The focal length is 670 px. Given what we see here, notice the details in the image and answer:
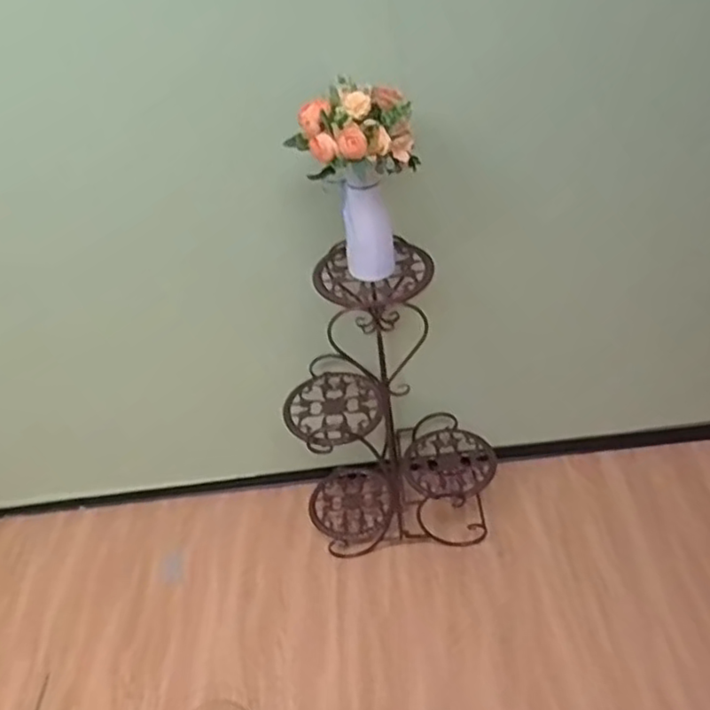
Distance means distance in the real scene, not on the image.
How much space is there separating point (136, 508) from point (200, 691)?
57.9cm

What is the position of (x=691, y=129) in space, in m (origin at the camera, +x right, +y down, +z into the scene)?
(0.622, -0.413, 1.233)

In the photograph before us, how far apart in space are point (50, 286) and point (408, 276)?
95.9 centimetres

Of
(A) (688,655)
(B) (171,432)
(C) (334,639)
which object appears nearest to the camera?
(A) (688,655)

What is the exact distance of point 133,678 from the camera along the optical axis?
4.818 feet

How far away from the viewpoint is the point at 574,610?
1.42 meters

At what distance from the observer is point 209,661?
1486mm

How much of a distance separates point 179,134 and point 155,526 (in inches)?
39.40

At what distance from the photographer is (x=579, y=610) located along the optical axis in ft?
4.67

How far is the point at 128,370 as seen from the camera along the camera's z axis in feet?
5.84

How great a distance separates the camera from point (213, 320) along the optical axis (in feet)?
5.47

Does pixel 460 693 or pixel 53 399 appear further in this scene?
pixel 53 399

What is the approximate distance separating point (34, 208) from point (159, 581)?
940 mm

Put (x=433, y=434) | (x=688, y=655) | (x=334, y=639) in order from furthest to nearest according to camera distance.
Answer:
(x=433, y=434) → (x=334, y=639) → (x=688, y=655)

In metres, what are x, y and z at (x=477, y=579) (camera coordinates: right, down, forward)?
(0.288, 0.528, 1.524)

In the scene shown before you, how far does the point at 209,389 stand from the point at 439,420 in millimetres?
606

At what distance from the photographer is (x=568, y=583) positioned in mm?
1471

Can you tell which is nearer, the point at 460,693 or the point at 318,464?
the point at 460,693

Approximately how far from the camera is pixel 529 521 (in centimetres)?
160.3

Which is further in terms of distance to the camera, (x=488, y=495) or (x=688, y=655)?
(x=488, y=495)

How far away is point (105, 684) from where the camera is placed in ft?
4.77

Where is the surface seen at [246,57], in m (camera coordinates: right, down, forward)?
(-0.215, -0.595, 1.393)

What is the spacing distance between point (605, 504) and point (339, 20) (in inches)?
47.56
